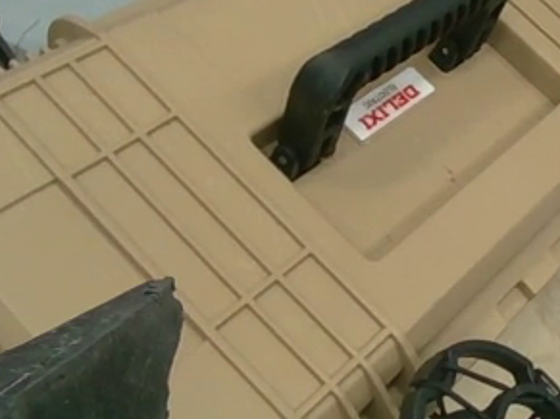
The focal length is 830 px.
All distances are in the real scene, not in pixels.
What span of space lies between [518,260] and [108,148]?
20.0cm

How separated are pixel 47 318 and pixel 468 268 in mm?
171

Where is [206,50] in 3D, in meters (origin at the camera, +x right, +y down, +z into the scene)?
(-0.032, -0.074, 0.398)

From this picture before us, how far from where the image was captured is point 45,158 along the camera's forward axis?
13.91 inches

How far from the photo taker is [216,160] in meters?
0.369

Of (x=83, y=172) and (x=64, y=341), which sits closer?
(x=64, y=341)

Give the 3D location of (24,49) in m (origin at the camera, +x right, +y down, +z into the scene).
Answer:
(-0.169, -0.110, 0.604)

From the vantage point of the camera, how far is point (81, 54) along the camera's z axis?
1.247 ft

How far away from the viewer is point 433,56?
0.448 metres

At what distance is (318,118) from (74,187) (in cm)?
10.0

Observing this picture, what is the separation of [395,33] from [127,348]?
0.851 ft

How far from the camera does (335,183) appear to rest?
398 millimetres

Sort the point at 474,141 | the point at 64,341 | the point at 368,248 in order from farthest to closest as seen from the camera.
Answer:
the point at 474,141 → the point at 368,248 → the point at 64,341

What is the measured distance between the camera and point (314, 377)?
328 mm

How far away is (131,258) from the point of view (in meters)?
0.340

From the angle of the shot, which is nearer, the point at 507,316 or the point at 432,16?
the point at 432,16

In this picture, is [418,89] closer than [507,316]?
No

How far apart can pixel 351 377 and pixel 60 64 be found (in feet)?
0.594

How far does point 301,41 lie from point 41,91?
0.396ft

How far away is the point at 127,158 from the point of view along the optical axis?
0.362 m

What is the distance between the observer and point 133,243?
34.3 cm

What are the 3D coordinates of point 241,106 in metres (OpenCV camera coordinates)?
(-0.016, -0.047, 0.385)

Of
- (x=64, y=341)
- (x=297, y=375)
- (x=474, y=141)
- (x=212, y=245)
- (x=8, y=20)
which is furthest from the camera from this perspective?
(x=8, y=20)
